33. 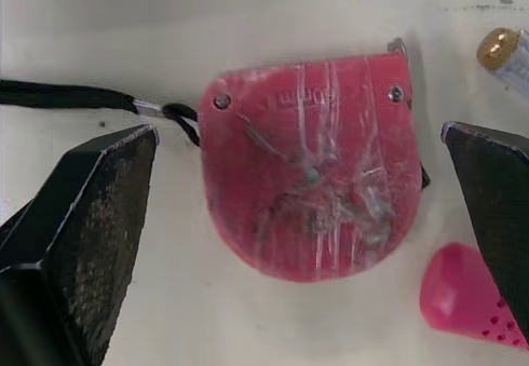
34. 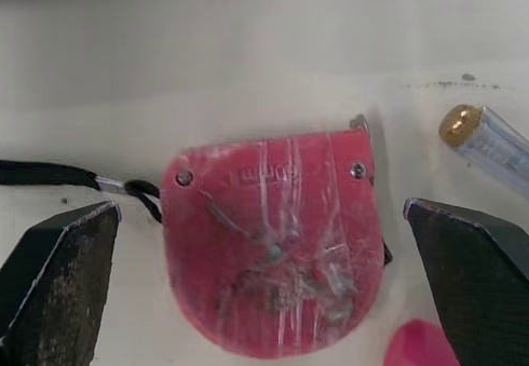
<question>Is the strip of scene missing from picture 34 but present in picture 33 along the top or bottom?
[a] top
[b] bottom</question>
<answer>[b] bottom</answer>
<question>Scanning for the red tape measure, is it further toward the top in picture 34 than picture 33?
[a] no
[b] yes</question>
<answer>[a] no</answer>
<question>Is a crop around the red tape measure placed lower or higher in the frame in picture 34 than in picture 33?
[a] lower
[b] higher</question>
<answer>[a] lower</answer>
